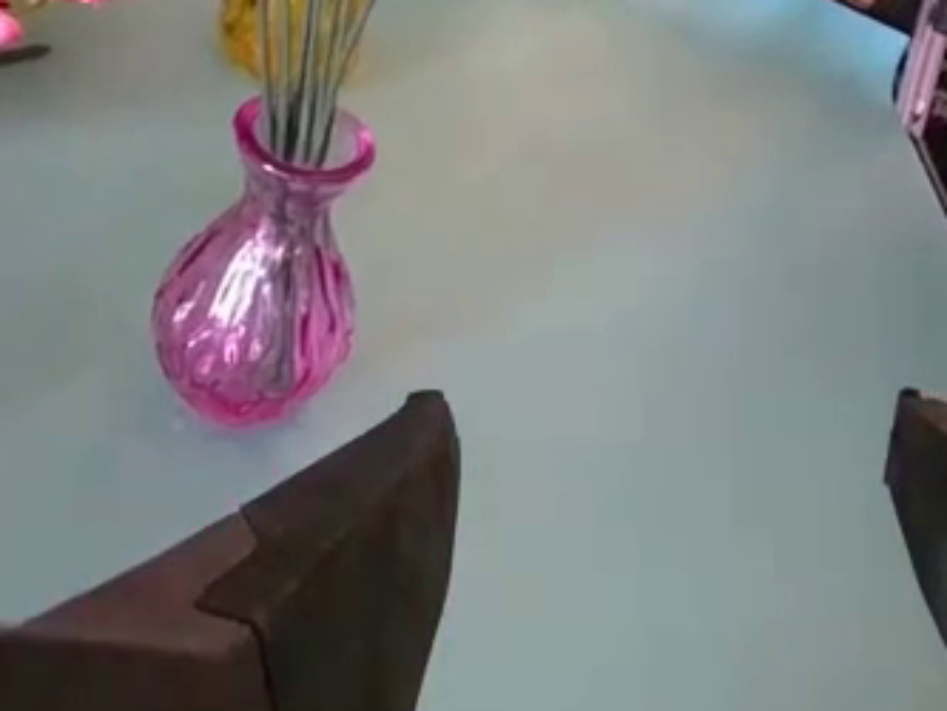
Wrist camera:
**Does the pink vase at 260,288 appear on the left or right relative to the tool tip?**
Left.

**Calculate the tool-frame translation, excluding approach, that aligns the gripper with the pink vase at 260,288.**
Left: 4.3 inches, then down: 1.6 inches.

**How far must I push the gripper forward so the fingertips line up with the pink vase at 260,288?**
Approx. 5.9 inches.

